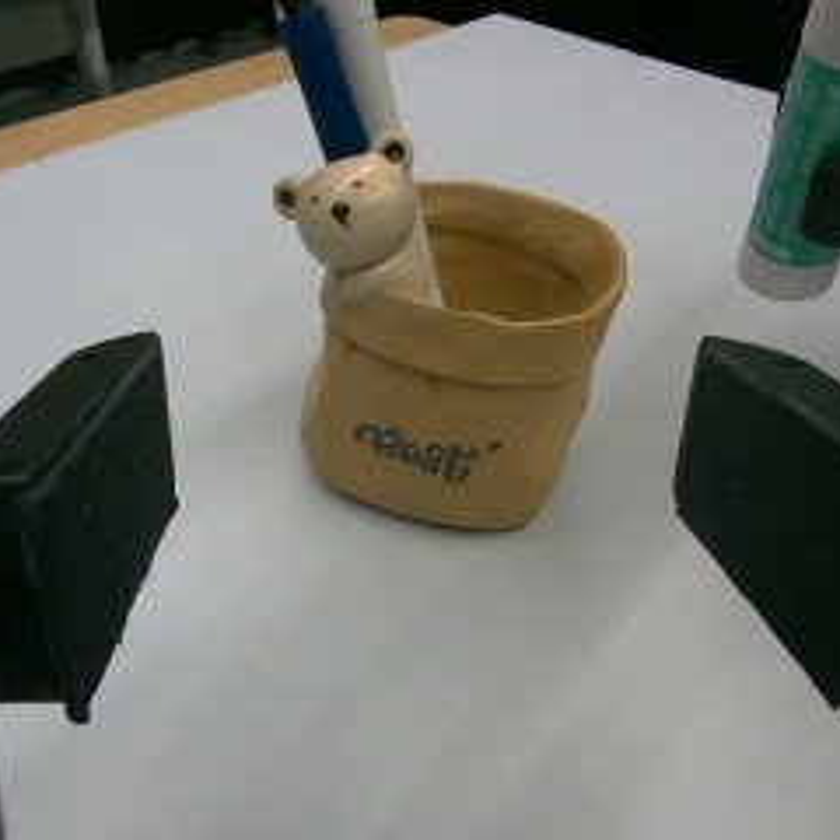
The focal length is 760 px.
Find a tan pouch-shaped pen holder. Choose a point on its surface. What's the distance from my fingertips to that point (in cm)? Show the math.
Where the fingertips would meet: pixel (437, 434), depth ≈ 11.2 cm
Tan pouch-shaped pen holder: pixel (446, 397), depth ≈ 18.9 cm
Forward = object depth - fingertip depth = 18.9 - 11.2 = 7.7 cm
Right of the fingertips ≈ 0.9 cm
Down from the fingertips ≈ -0.8 cm
Straight-line distance = √(forward² + right² + down²) = √(7.7² + 0.9² + (-0.8)²) = 7.8 cm
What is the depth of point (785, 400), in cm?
8.8
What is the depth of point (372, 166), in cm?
16.9
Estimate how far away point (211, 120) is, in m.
0.438
